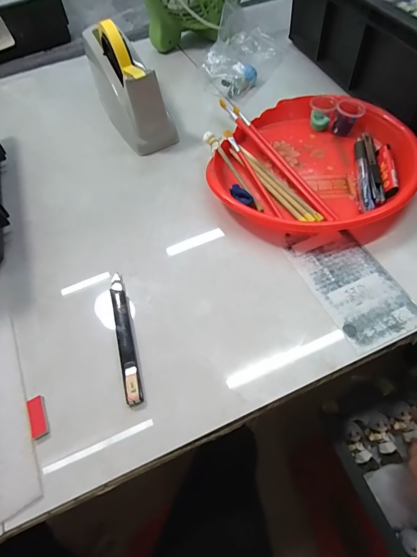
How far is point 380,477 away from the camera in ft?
1.359

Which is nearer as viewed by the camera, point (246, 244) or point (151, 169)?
point (246, 244)

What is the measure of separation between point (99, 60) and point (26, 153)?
180 mm

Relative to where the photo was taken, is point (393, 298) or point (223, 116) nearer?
point (393, 298)

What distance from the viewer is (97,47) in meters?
0.483

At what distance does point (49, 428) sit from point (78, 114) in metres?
0.525

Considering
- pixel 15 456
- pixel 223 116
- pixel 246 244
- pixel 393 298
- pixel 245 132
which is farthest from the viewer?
pixel 223 116

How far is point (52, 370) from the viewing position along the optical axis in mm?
313

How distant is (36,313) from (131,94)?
30.0cm

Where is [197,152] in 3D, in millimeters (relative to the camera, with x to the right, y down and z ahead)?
(-17, -185, 478)

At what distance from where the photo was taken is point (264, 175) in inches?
16.53

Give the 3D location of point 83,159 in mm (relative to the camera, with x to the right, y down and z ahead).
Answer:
(-191, -181, 496)

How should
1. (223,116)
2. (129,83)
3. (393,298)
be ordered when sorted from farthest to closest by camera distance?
(223,116) > (129,83) > (393,298)

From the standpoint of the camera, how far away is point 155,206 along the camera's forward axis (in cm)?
42.3

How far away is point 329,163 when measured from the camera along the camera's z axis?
0.425 metres

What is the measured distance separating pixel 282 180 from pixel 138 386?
30.0 centimetres

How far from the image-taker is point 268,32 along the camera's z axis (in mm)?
630

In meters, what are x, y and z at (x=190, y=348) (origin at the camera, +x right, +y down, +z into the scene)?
(-0.017, 0.068, 0.313)

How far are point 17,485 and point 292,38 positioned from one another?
779 mm

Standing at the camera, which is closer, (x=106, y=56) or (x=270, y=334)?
(x=270, y=334)

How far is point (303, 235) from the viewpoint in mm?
373

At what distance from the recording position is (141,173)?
0.467 m

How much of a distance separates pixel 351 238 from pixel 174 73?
46.7 cm
